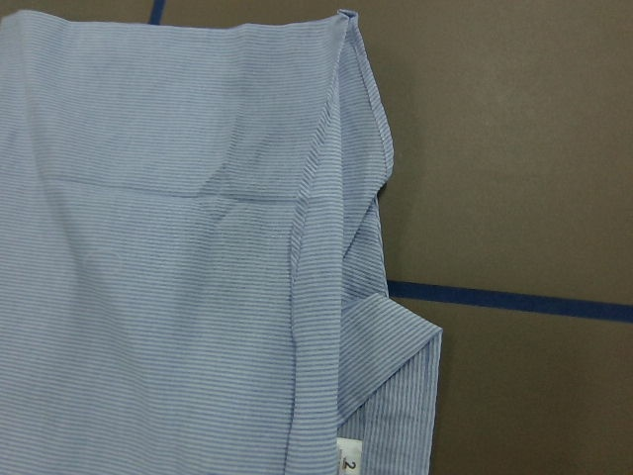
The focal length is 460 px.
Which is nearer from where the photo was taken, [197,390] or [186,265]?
[197,390]

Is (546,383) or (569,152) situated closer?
(546,383)

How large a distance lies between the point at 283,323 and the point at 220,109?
0.536ft

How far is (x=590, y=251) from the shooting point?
10.53 inches

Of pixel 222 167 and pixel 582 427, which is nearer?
pixel 582 427

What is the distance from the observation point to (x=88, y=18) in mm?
377

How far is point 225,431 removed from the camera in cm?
25.9

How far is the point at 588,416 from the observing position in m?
0.245

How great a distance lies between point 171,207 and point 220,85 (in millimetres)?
99

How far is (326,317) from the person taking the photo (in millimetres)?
263

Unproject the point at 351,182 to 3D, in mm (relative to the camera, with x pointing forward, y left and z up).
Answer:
(293, -22, 34)

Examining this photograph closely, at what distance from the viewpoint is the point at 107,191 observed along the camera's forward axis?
1.047 ft

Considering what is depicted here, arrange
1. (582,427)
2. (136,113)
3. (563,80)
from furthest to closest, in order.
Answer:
1. (136,113)
2. (563,80)
3. (582,427)

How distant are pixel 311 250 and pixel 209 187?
87 millimetres

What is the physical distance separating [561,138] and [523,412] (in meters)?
0.168

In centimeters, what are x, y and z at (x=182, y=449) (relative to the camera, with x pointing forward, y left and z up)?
(26.1, 7.7, -12.2)

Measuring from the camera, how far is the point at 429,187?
0.293m

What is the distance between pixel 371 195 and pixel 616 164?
0.150m

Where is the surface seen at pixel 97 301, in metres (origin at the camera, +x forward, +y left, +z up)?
(0.295, 0.142, -0.042)

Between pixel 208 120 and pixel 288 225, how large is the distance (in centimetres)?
10.4

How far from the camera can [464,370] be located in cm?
26.1

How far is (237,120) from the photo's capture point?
1.066 feet

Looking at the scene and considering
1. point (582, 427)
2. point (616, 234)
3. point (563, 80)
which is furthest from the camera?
point (563, 80)
